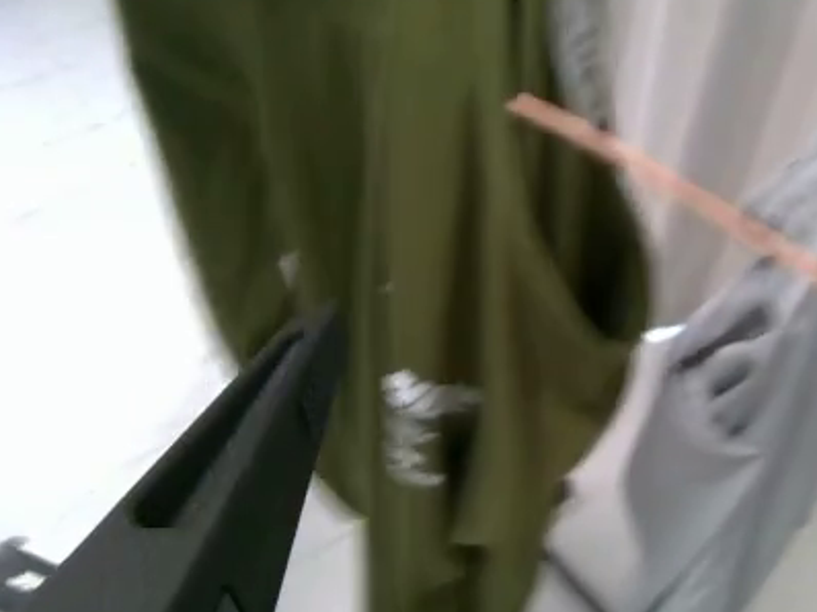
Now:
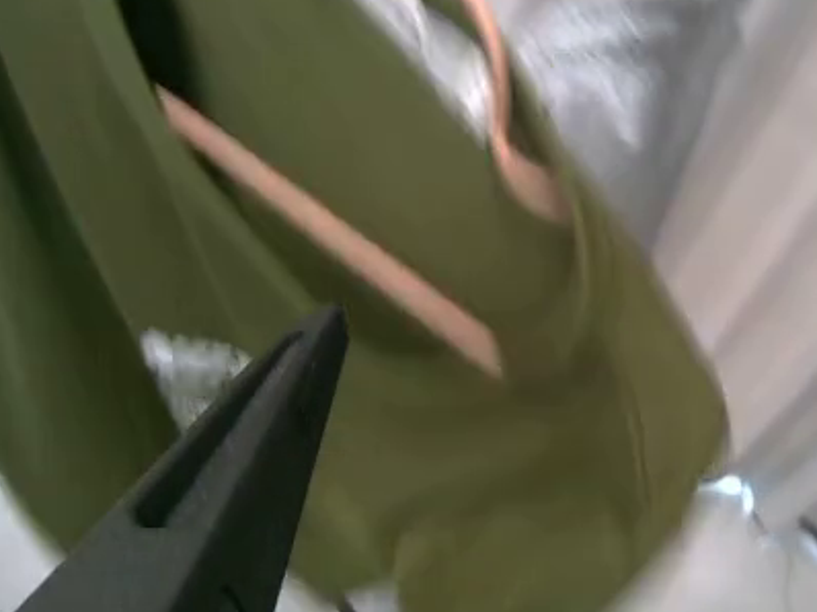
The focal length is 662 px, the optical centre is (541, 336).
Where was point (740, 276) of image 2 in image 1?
out of view
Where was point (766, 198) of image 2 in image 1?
out of view
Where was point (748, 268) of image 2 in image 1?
out of view
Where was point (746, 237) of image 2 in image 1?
out of view
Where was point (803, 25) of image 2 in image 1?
out of view
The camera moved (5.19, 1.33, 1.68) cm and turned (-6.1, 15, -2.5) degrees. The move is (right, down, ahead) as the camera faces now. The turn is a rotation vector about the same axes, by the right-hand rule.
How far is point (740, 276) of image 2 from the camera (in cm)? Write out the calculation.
Match in image 1: out of view, so can't triangulate
Depth by eye ≈ 122.0 cm
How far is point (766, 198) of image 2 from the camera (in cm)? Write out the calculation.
Match in image 1: out of view, so can't triangulate
Depth by eye ≈ 113.2 cm
